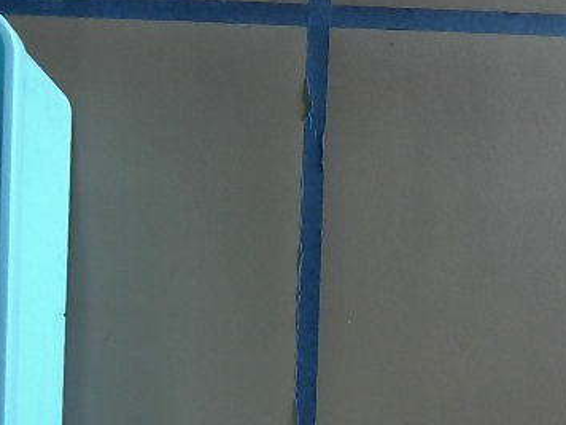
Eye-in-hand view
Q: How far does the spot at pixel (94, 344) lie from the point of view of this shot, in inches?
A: Depth: 13 inches.
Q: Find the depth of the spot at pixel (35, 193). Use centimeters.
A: It's roughly 27 centimeters from the lens.
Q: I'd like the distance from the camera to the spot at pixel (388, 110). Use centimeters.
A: About 35 centimeters.
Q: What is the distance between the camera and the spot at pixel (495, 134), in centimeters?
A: Somewhere near 35 centimeters.
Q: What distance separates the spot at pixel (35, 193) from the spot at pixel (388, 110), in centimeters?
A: The distance is about 16 centimeters.
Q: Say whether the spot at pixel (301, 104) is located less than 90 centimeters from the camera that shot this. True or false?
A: True.
